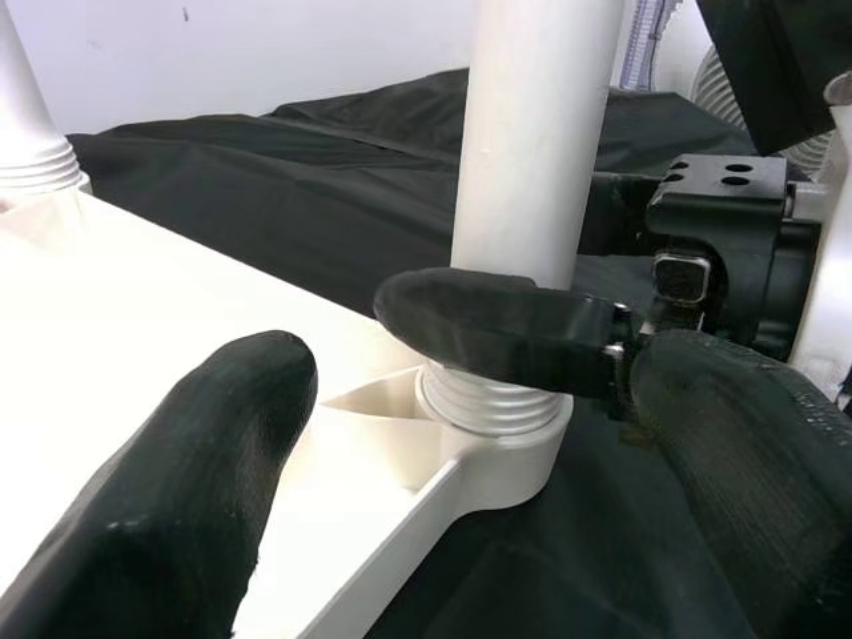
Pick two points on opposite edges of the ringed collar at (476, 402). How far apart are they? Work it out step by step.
True size ≈ 4.9 cm
Endpoints: (415, 387), (551, 422)
Size in pixels = √((551 − 415)² + (422 − 387)²) = 140 px
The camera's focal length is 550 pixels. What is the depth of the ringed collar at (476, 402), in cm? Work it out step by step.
Depth = focal length × true size / size in pixels = 550 × 4.9 / 140 = 19.2 cm
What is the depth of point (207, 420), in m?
0.066
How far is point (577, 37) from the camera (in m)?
0.132
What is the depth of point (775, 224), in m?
0.119
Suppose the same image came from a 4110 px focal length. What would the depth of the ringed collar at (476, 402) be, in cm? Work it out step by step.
Depth = focal length × true size / size in pixels = 4110 × 4.9 / 140 = 143.8 cm
